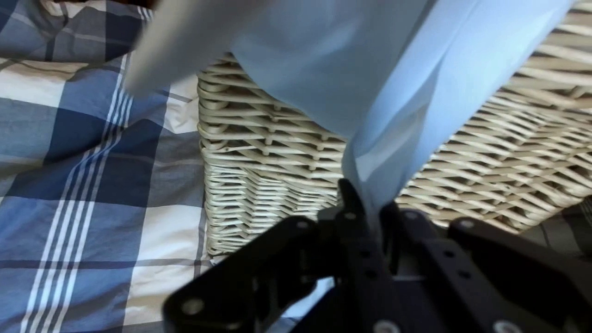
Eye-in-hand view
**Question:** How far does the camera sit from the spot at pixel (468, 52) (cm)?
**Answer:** The camera is 12.8 centimeters from the spot at pixel (468, 52).

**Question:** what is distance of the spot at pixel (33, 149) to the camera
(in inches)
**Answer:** Maybe 17.2 inches.

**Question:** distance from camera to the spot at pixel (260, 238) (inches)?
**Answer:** The spot at pixel (260, 238) sits about 4.4 inches away.

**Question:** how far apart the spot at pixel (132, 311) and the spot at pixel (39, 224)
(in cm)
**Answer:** I get 14.8 centimeters.

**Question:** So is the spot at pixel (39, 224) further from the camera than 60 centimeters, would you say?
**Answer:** no

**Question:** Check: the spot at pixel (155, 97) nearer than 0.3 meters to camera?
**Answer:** no

